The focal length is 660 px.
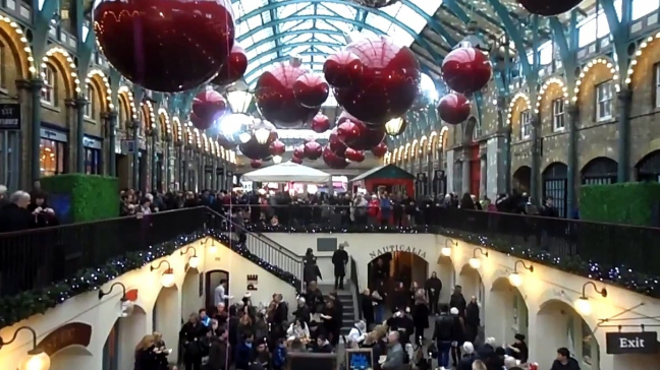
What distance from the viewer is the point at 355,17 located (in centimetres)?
3901

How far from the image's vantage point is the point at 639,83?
17.4 m

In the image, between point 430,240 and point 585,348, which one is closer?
point 585,348

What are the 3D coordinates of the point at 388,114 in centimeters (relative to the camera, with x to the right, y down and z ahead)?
(67, -81, 760)

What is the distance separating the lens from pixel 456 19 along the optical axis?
96.2 ft

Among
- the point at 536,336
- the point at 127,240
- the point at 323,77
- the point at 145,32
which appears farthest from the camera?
the point at 536,336

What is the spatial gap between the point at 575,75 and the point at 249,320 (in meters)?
13.7

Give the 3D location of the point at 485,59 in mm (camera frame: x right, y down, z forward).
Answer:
(2211, -1791, 9455)

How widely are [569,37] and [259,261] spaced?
40.6ft

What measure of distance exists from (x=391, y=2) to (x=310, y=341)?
26.9ft

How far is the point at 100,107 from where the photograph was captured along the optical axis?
21439 mm

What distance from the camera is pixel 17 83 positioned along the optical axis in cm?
1547

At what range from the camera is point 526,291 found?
50.7 feet

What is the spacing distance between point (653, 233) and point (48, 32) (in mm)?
14279

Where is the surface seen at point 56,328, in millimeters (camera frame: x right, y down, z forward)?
(-3542, 1867, 8545)

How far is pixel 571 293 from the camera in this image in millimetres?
12547

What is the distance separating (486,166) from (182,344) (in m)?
18.0

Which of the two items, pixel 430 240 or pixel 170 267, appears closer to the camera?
pixel 170 267

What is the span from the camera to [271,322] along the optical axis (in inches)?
599

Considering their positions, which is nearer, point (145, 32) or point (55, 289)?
point (145, 32)

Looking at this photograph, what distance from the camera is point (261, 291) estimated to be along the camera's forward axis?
69.9 ft

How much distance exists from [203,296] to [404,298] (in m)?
7.96

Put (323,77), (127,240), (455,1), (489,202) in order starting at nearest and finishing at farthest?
1. (323,77)
2. (127,240)
3. (489,202)
4. (455,1)
